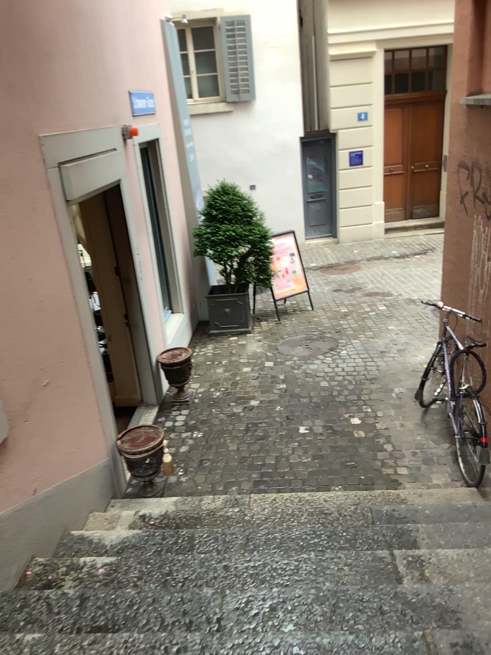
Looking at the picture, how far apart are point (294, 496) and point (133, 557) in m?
1.27

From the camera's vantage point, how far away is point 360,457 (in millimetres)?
4164

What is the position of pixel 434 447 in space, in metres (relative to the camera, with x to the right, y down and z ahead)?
(1.48, 0.99, 4.21)

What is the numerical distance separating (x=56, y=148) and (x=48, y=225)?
50 cm

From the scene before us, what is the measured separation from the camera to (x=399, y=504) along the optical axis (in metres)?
3.35

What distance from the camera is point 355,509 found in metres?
3.28

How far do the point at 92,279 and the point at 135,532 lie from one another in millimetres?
2518

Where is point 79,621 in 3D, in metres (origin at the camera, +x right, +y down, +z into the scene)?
(-0.61, 1.11, 2.00)

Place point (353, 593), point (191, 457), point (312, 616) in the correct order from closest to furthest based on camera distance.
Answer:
point (312, 616)
point (353, 593)
point (191, 457)

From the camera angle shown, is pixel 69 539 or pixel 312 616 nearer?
pixel 312 616

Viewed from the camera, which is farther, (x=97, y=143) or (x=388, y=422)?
(x=388, y=422)

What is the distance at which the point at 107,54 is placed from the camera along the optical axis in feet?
14.3

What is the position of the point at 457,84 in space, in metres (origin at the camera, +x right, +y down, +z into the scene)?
(1.68, -1.85, 4.26)

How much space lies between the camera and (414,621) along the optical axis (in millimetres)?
1915

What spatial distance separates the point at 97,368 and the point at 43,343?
79 centimetres

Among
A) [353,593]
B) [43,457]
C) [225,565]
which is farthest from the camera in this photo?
[43,457]

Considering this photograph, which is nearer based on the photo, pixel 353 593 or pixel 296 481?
pixel 353 593

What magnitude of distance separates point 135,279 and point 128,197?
71 cm

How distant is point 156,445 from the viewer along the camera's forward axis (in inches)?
161

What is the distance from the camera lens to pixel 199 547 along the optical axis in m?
2.72

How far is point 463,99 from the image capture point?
4.22 metres

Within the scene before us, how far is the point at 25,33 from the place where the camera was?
2.92 metres

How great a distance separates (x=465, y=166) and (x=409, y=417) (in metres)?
2.15
